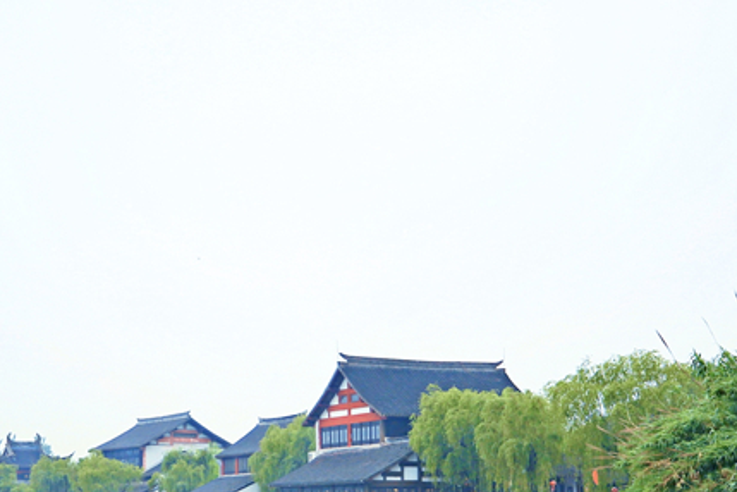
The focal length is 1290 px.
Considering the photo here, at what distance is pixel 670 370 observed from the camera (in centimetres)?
4372

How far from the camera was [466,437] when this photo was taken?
49996mm

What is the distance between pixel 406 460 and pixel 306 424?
1110 centimetres

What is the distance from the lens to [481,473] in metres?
49.3

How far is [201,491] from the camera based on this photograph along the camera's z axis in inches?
2732

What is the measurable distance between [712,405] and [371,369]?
1240 inches

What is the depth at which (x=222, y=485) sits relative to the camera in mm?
68968

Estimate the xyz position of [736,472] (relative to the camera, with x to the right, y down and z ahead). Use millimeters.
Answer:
(7801, 4836, 28076)

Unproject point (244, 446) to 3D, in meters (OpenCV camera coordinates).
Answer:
(-6.96, 11.27, 71.98)

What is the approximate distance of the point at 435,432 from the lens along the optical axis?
50.4 meters

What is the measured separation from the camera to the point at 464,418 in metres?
49.6

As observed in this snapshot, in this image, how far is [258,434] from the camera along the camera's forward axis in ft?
243

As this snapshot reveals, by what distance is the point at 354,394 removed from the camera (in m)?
60.2

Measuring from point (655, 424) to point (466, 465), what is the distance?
17923 millimetres

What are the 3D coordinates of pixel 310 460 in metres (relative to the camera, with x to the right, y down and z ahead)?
(-2.83, 10.42, 62.43)
